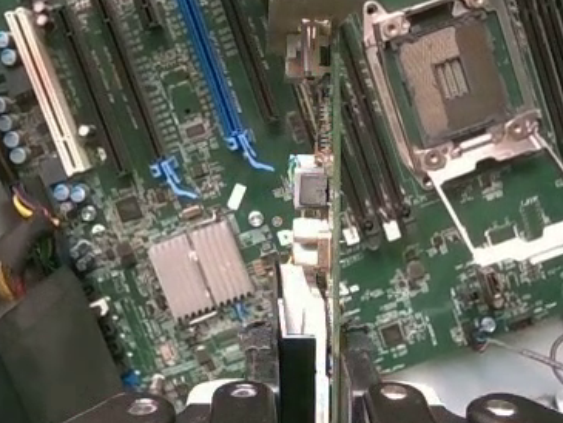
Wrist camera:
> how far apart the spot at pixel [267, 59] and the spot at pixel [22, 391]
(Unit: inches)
7.4 inches
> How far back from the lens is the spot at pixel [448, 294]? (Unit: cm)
33.8 centimeters
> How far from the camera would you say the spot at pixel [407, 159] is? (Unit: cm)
32.1 centimeters
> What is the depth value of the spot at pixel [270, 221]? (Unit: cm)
32.6 centimeters
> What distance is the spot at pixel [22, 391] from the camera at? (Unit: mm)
220 millimeters
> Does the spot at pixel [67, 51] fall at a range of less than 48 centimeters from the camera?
Yep
